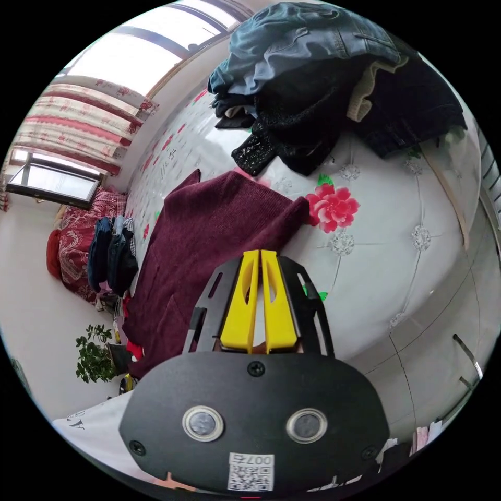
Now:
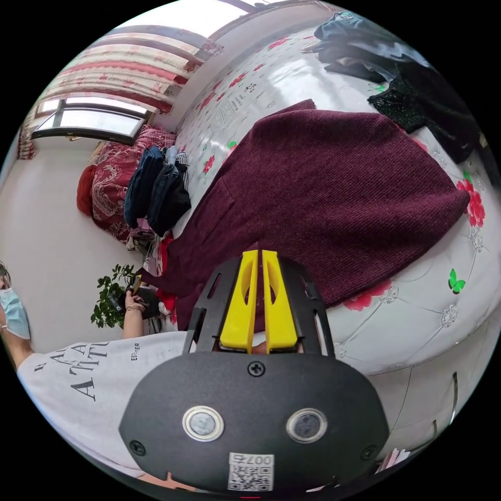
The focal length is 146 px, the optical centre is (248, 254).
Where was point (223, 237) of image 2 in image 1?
[156, 294]
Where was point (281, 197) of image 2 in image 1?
[179, 260]
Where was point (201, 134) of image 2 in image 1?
[142, 200]
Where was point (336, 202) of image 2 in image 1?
[204, 259]
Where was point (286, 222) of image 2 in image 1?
[183, 278]
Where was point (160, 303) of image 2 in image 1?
[132, 355]
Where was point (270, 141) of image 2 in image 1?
[173, 215]
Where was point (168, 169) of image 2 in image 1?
[116, 239]
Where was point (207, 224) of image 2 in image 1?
[147, 284]
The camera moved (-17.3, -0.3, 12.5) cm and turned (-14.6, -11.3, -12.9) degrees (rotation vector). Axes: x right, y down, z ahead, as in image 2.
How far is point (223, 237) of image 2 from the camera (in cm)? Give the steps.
In image 1: (156, 294)
Lens distortion: too large to triangulate
Depth by eye ≈ 40.4 cm
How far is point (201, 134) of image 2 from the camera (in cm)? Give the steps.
In image 1: (142, 200)
Lens distortion: too large to triangulate
Depth by eye ≈ 68.8 cm
